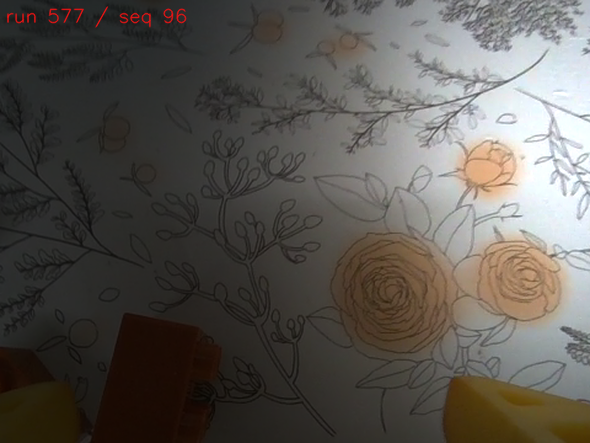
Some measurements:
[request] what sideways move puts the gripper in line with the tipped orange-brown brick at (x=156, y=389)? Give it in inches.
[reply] left: 1.0
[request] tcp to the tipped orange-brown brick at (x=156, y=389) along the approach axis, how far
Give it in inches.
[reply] 0.6
